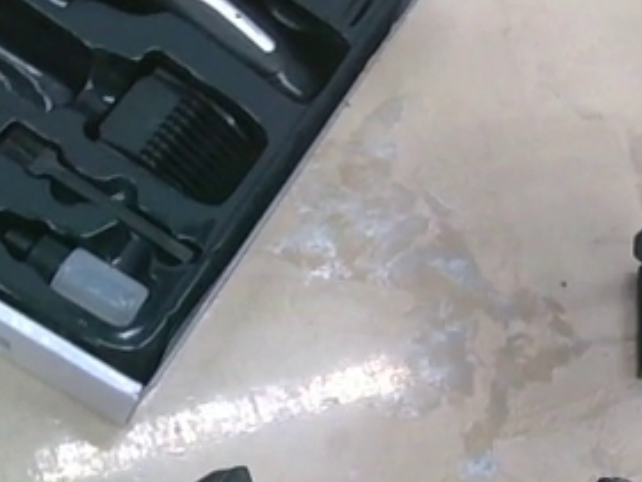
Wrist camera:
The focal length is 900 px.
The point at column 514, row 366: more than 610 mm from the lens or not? no
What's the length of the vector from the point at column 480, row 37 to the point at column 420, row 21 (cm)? about 3.7 cm
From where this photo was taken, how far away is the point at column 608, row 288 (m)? about 0.486 m
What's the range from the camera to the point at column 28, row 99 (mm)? about 412 mm
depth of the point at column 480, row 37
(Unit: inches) about 20.6 in
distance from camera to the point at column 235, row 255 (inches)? about 14.5 in
